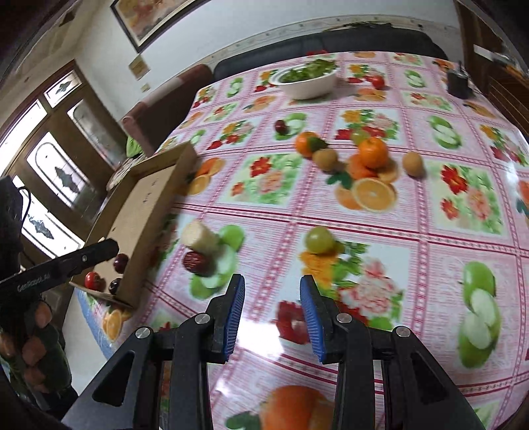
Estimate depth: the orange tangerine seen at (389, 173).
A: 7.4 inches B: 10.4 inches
A
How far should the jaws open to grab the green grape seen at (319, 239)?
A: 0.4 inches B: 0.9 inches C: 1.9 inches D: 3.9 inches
B
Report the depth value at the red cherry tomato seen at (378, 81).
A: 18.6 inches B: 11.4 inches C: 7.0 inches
B
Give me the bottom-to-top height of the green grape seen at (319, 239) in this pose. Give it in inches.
0.7 inches
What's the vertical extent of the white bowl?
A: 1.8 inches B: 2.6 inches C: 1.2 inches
B
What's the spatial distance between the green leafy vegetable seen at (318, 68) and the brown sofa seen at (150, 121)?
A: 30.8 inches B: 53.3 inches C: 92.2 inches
B
